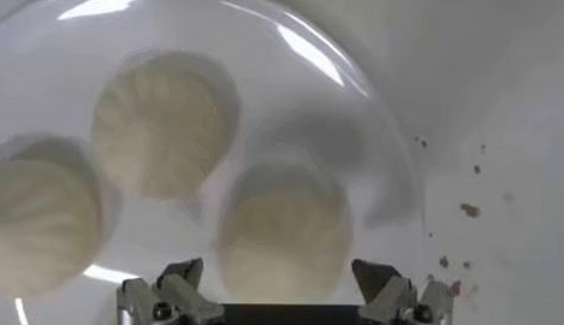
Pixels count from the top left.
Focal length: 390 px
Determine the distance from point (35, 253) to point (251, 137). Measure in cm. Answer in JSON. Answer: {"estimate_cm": 14.5}
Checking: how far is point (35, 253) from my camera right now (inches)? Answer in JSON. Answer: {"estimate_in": 8.3}
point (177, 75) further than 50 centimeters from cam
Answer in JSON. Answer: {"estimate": false}
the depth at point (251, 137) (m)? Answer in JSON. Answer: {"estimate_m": 0.262}
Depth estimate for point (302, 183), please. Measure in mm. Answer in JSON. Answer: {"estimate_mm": 266}
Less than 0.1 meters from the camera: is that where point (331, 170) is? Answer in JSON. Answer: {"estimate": false}
